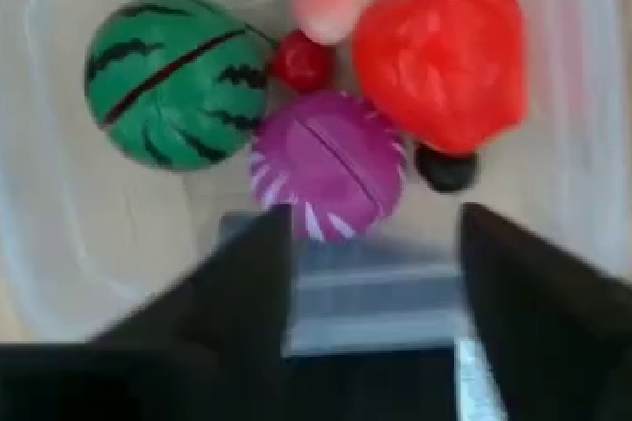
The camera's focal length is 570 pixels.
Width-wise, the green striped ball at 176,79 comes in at 0.056 m.
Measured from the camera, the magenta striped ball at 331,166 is 0.175 m away.
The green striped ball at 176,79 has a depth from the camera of 0.165 m.
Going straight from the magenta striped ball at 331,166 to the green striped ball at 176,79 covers 0.053 m.
